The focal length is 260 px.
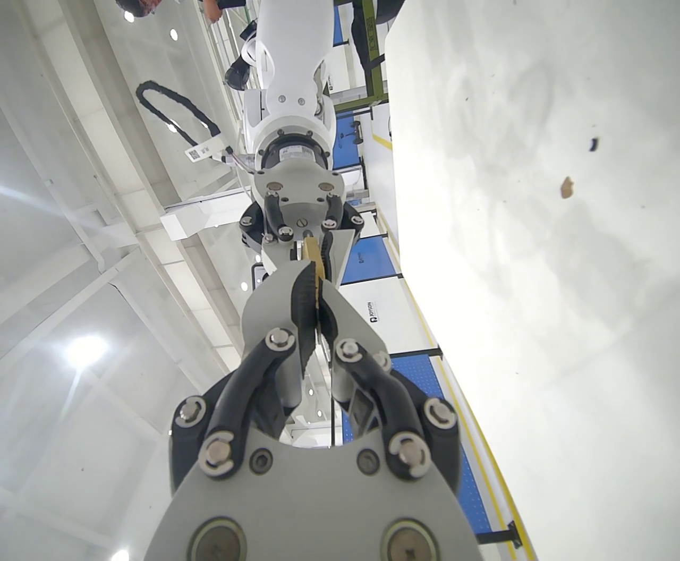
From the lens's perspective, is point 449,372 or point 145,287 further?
point 145,287

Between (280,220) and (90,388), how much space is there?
3.774m

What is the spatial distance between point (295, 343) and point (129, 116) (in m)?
4.721

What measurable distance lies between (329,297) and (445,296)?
38.7 cm

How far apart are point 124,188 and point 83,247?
3.049 ft

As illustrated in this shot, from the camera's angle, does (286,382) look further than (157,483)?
No

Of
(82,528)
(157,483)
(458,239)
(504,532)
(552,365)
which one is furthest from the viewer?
(157,483)

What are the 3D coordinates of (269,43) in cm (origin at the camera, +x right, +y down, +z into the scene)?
(-5.1, -23.5, 23.6)

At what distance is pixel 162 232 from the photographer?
11.576ft

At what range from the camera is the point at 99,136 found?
2.839 metres

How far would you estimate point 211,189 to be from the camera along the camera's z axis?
4889 millimetres

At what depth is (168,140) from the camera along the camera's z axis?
153.94 inches

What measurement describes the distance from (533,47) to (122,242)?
423.3cm

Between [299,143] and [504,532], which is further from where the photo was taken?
[504,532]

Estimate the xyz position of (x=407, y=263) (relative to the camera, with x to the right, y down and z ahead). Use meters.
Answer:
(0.238, -0.055, 0.702)

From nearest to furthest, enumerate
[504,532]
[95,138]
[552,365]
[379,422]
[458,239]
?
1. [379,422]
2. [552,365]
3. [458,239]
4. [504,532]
5. [95,138]

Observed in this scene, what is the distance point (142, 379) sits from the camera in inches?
129.04

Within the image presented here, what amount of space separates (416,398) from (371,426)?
0.052 ft

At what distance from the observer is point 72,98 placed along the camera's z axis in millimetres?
2600

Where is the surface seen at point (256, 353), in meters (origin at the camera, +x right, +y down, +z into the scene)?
(-0.021, 0.023, 0.084)

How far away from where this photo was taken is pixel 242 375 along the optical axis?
77 millimetres

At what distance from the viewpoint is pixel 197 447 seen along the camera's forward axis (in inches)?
2.50

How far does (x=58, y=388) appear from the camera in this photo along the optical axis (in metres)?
2.374
